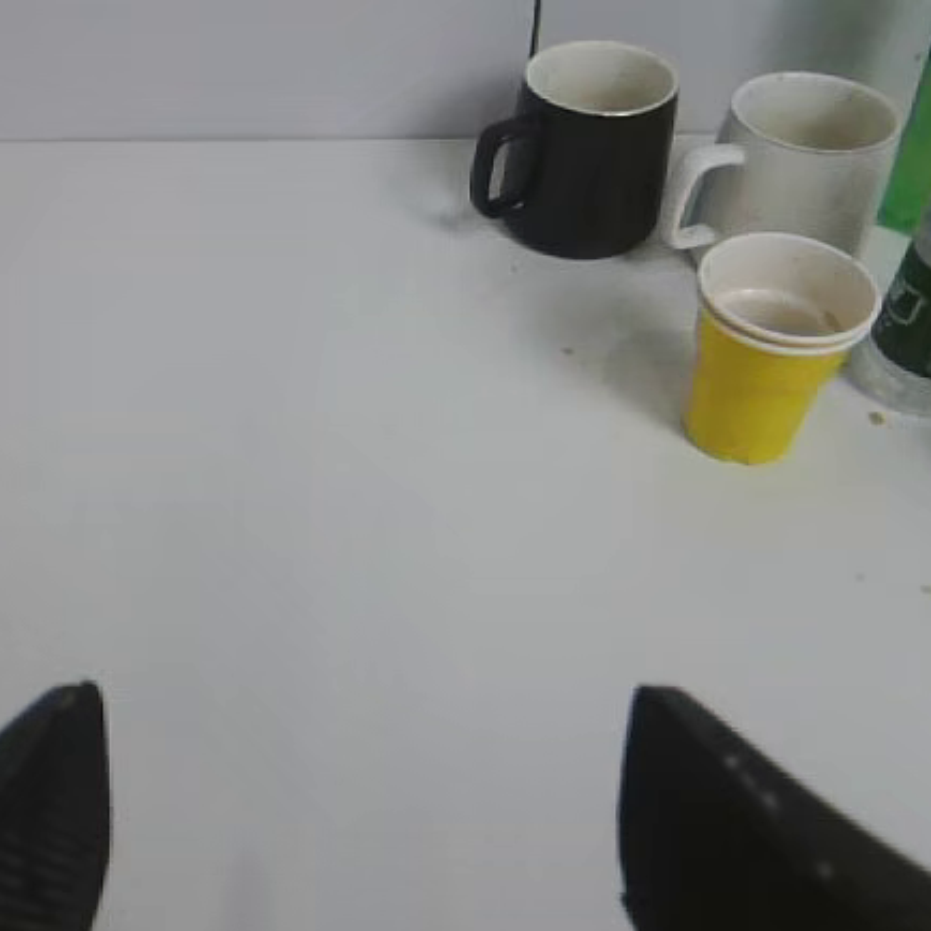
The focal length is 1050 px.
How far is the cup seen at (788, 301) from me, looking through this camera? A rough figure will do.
0.48 meters

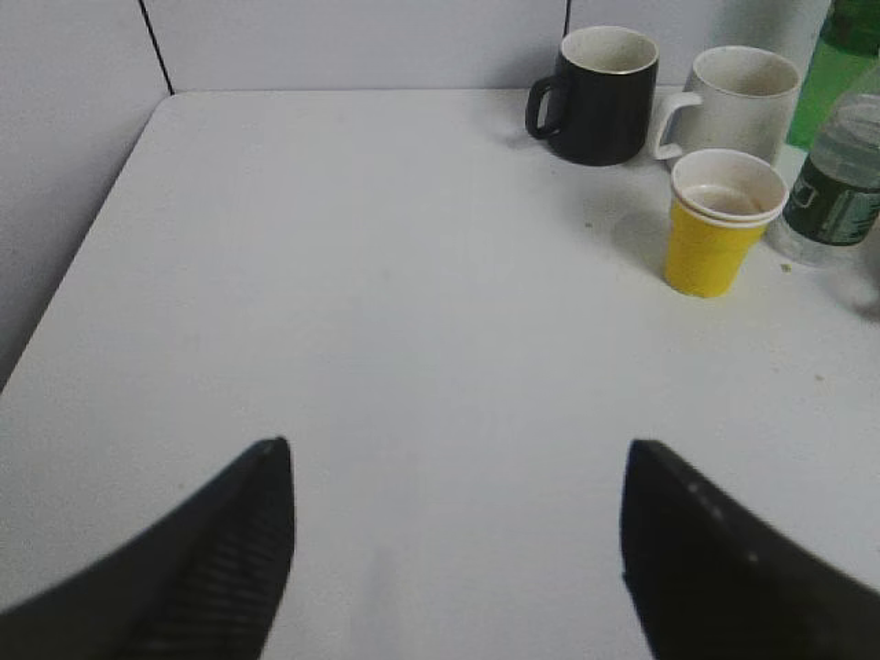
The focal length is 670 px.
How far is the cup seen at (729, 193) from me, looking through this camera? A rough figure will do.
0.48 meters

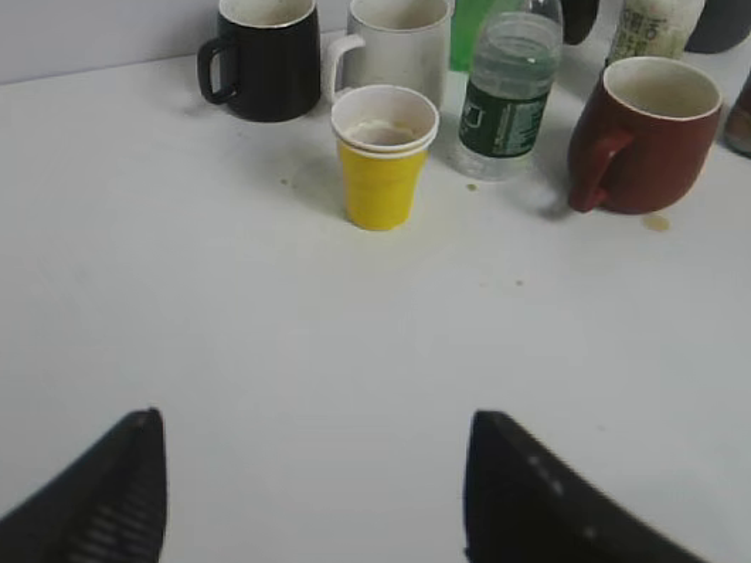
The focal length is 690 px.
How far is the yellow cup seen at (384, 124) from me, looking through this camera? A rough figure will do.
0.50 meters

